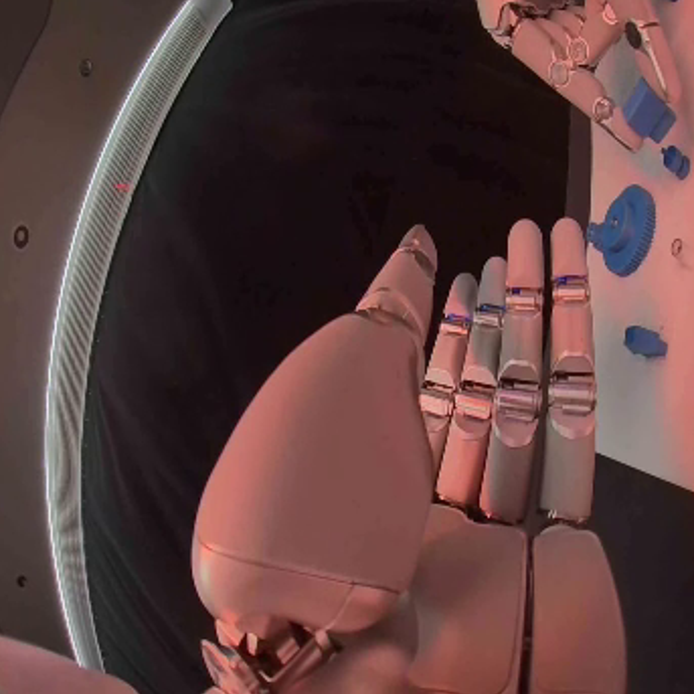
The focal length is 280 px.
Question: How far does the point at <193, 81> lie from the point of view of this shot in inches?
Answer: 37.4 inches

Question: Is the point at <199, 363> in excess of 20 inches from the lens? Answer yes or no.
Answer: Yes

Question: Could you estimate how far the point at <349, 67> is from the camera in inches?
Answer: 28.6 inches

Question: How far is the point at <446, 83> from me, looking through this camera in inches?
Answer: 25.2 inches

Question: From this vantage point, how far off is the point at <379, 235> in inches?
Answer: 26.5 inches

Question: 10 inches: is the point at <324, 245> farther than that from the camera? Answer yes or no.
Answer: Yes

